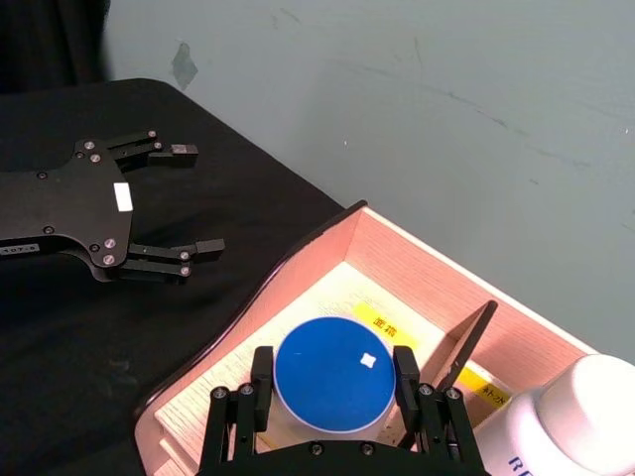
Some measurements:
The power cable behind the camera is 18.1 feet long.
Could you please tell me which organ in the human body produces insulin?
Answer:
The pancreas
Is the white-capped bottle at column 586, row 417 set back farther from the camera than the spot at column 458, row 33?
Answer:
No.
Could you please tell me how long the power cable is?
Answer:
18.1 feet
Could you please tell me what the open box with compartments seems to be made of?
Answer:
It seems to be made of wood or a wood-effect board.
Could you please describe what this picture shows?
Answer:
A black gripper holds a round container above a compartmented wooden box, with a white bottle to the right and a second black gripper over a dark cloth to the left.
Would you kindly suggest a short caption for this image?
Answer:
Robot grippers at a storage box
